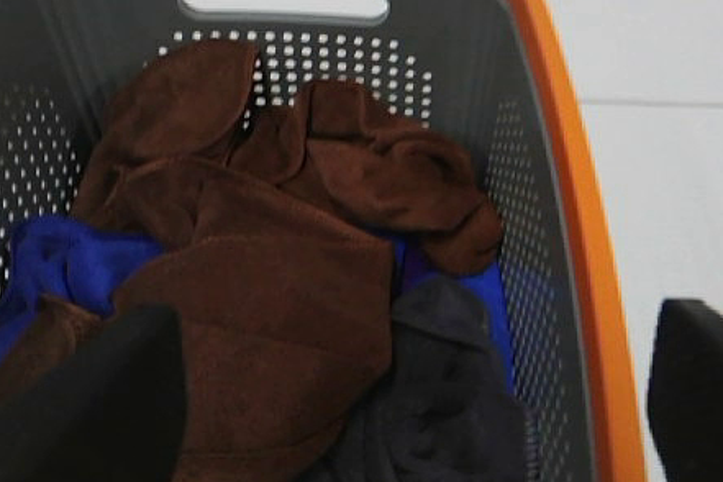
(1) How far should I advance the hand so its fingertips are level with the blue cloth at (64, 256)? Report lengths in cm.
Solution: 23.5
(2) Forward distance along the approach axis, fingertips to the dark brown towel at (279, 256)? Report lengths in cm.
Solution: 22.4
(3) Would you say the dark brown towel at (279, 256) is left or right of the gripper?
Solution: left
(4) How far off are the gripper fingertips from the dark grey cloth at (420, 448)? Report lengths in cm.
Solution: 22.5
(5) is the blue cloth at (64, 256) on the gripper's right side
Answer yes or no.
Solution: No
